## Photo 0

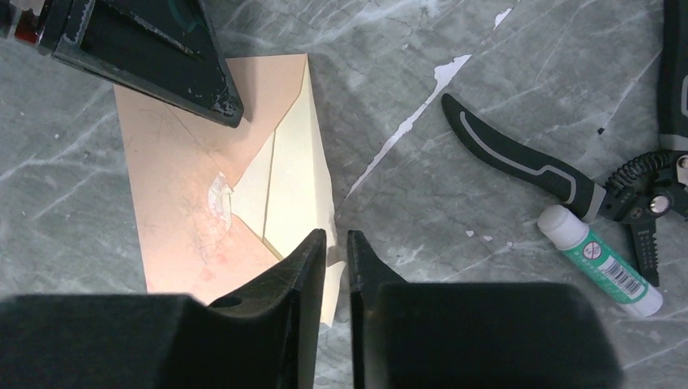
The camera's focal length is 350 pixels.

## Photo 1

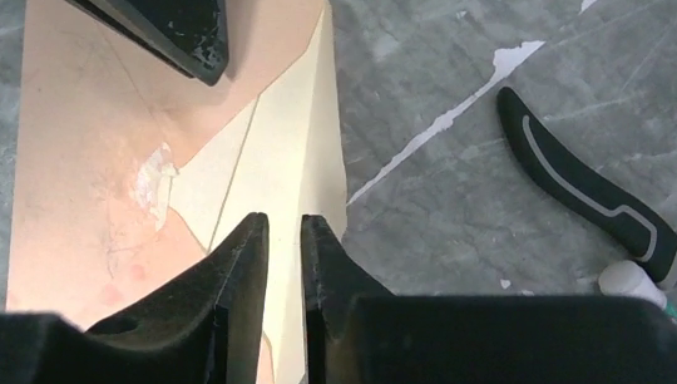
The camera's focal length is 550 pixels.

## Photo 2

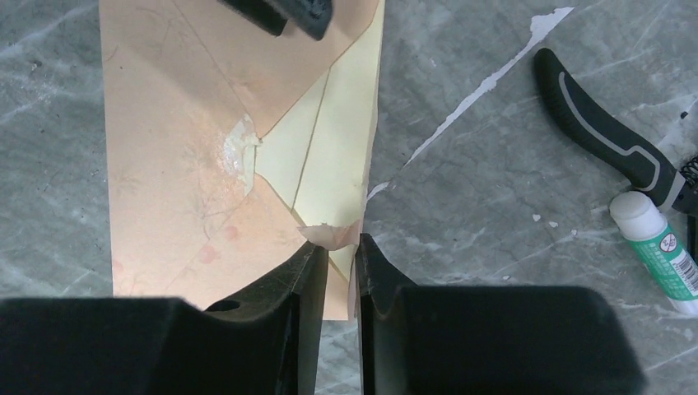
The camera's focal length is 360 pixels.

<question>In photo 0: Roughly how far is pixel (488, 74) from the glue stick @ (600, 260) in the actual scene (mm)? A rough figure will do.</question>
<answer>About 116mm</answer>
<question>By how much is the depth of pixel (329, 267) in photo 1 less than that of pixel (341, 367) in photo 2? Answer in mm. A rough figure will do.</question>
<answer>90mm</answer>
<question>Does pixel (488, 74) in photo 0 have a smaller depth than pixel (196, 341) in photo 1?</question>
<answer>No</answer>
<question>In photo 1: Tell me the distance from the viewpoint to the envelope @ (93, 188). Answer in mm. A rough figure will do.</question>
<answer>About 211mm</answer>
